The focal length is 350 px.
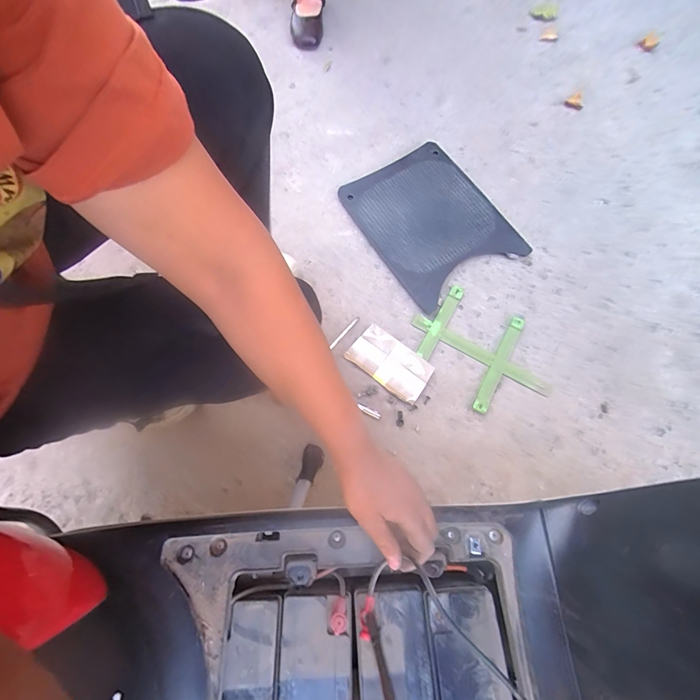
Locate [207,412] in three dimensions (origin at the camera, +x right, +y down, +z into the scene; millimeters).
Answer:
(-292, 129, 717)

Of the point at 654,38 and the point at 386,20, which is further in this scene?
the point at 386,20

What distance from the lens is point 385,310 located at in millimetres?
786

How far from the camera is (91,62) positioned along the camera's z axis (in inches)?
6.40

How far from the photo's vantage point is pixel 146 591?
13.68 inches

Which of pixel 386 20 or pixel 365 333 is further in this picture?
pixel 386 20

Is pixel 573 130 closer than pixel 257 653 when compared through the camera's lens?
No

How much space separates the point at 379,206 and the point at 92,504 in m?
0.883

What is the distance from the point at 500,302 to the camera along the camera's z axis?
2.616ft

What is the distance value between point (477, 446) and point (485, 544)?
0.323m

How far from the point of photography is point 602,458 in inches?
26.87

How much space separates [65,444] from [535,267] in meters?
1.081

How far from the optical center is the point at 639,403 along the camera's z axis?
71.4 cm

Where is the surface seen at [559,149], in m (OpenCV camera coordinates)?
(0.535, -0.512, 0.891)

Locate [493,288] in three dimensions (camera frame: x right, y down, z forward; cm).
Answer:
(33.2, -14.2, 80.7)

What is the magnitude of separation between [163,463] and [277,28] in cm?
117.7

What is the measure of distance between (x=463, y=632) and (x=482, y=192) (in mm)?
878

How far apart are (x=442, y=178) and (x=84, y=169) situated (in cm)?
84.8

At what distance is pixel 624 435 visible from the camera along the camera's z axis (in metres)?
0.691

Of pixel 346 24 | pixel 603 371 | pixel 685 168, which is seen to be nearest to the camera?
pixel 603 371

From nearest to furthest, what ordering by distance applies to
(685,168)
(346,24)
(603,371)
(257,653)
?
(257,653) → (603,371) → (685,168) → (346,24)

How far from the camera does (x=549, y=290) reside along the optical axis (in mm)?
801

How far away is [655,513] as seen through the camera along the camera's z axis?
0.321 metres
